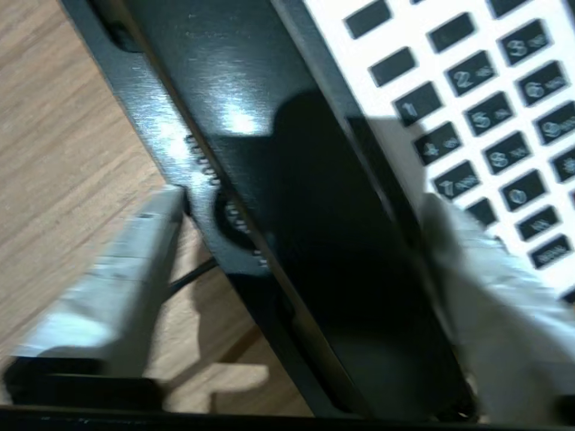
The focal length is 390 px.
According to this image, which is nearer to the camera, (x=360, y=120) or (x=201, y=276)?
(x=360, y=120)

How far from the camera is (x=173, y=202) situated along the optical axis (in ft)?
0.311

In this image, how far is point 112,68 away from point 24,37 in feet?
0.284

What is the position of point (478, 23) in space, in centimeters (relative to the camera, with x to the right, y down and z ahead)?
(5.8, -5.9, 12.3)

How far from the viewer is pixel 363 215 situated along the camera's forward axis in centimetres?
10.7

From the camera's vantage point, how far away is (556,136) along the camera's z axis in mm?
133

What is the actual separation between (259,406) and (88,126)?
0.155m

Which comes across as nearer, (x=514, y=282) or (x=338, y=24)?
(x=514, y=282)

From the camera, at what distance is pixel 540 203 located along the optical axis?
0.451 feet

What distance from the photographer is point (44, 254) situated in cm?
17.7

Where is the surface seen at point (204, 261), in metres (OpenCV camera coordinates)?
(-0.039, 0.022, 0.178)

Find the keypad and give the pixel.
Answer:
[500,120]

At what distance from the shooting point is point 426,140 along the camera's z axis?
0.130m

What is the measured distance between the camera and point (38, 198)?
17.7 cm

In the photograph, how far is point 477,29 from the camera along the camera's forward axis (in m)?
0.124

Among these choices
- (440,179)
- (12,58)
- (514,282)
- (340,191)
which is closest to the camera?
(514,282)

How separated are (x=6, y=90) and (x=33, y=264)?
0.271 feet

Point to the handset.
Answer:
(314, 239)

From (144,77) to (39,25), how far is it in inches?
3.61
